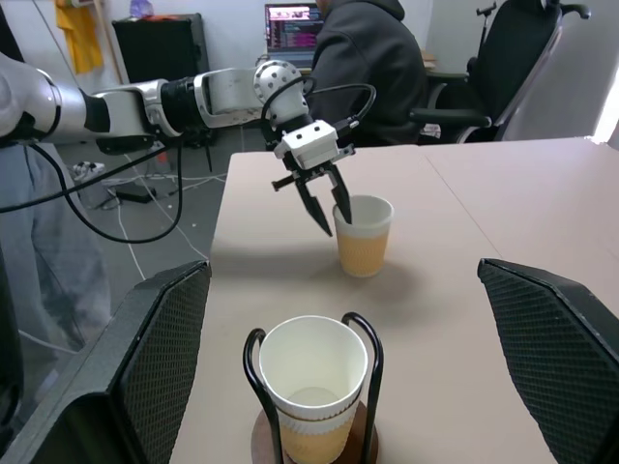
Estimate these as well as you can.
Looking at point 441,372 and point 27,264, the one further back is point 27,264.
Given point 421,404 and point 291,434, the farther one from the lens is point 421,404.
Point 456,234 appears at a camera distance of 0.53 m.
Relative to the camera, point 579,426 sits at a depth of 0.07 m.
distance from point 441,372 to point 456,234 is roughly 0.23 m
